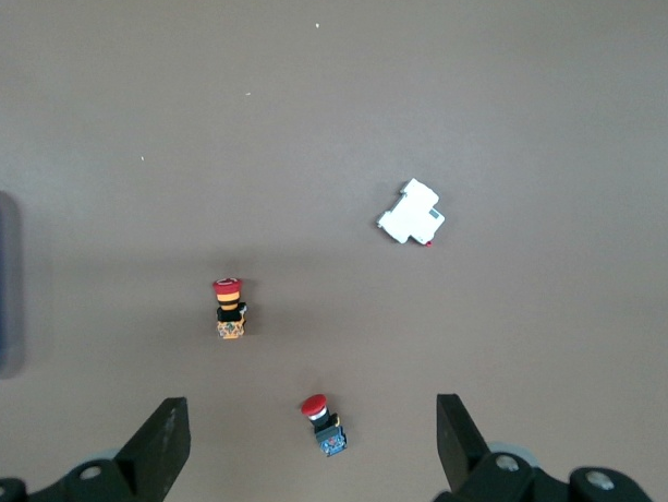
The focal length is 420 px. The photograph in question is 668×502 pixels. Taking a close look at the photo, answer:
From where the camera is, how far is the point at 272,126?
0.566m

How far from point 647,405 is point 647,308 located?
0.477 feet

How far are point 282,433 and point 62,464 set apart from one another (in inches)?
12.78

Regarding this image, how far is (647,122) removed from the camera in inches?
22.16

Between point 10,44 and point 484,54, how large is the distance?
2.051 feet

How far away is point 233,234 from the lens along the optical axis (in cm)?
58.1

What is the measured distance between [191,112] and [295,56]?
0.159 m

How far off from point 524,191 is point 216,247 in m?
0.431

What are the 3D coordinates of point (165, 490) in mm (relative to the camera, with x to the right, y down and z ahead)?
(-51, 72, 128)

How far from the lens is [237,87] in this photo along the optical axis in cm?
56.1

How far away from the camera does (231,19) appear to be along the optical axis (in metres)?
0.552

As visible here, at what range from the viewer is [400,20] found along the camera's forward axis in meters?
0.551

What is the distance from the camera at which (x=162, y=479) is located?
12.9cm

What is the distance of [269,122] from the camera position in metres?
0.566

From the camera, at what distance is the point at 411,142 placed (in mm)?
568

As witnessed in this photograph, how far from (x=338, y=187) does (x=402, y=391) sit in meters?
0.304

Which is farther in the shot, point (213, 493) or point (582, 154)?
point (213, 493)

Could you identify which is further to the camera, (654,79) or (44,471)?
(44,471)

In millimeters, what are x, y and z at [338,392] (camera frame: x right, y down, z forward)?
(7, 202, 604)

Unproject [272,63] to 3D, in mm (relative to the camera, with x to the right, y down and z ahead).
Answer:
(-81, -248, 558)
